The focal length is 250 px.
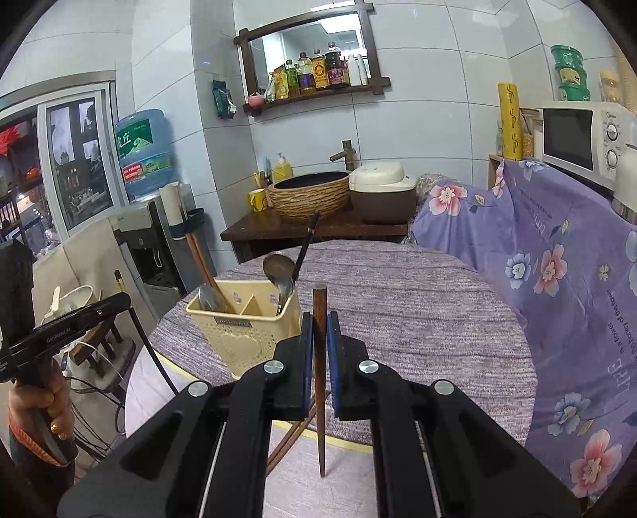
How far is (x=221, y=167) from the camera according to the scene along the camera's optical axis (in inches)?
40.29

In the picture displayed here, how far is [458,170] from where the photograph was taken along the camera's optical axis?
105.0 cm

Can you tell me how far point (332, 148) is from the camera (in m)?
1.18

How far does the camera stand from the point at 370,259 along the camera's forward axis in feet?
2.04

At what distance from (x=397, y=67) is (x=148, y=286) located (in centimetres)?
167.3

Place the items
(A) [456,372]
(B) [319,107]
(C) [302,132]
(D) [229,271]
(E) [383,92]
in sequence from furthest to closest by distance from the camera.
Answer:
(C) [302,132] > (B) [319,107] > (E) [383,92] > (D) [229,271] > (A) [456,372]

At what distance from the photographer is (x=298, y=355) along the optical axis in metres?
0.08

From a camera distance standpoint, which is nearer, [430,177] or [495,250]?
[495,250]

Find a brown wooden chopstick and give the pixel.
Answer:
(319, 319)

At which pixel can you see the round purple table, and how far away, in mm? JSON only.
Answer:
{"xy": [430, 319], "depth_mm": 400}

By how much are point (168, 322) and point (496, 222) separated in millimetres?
1044

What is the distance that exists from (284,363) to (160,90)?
136.6 centimetres

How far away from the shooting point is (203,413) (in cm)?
5.3

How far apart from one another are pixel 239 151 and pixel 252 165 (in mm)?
137

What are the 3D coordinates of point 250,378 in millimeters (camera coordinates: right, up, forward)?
(-22, -38, 68)

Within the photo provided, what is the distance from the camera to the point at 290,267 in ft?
0.91

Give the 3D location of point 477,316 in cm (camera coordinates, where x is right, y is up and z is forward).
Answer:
(28.8, -10.8, 37.1)

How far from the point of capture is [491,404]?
8.78 inches

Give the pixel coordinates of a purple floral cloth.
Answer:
(557, 254)

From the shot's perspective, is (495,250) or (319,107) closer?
(495,250)

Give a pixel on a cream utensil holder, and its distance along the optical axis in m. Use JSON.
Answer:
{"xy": [239, 334], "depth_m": 0.279}
